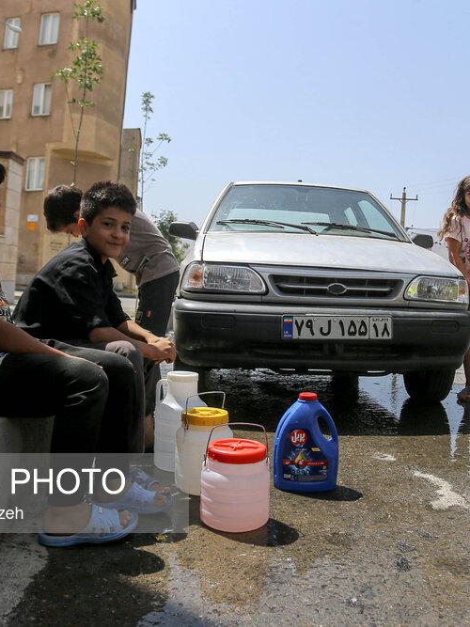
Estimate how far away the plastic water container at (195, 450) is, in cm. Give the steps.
Opposite edges: (213, 407), (187, 494)
Actual span: about 36.7 cm
Span in pixels = sqrt((213 - 187)^2 + (494 - 407)^2) = 91 px
Focal length: about 670 px
Depth = focal length * actual span / span in pixels = 670 * 36.7 / 91 = 270.2 cm
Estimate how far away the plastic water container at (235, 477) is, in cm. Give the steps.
Opposite edges: (237, 422), (233, 532)
Actual span: about 38.7 cm
Span in pixels = sqrt((237 - 233)^2 + (532 - 422)^2) = 110 px
Depth = focal length * actual span / span in pixels = 670 * 38.7 / 110 = 235.7 cm
